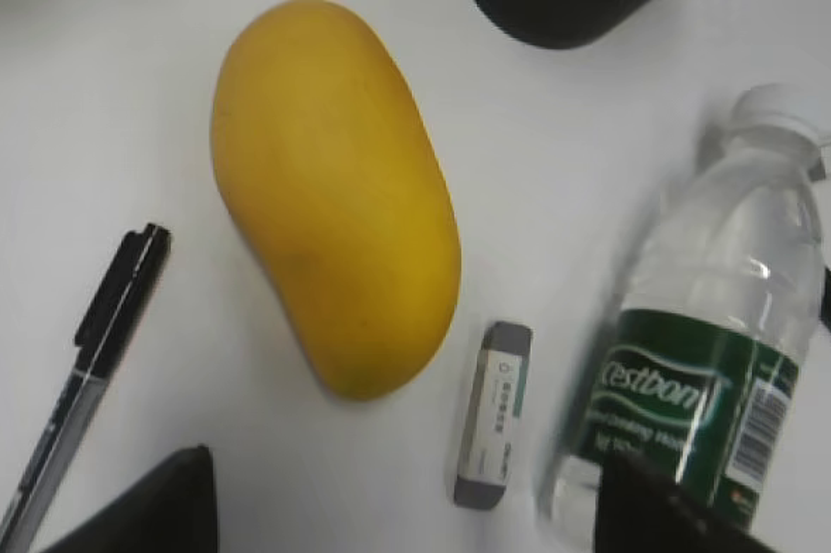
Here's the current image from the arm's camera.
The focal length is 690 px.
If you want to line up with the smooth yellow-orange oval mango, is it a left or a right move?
left
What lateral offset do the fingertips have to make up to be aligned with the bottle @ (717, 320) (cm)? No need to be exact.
right: 10
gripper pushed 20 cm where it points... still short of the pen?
no
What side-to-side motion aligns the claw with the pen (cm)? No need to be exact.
left: 8
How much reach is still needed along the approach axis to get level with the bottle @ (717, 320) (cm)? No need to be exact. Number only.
10
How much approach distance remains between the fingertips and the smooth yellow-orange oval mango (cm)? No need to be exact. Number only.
9
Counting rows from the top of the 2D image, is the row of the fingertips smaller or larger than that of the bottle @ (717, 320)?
larger
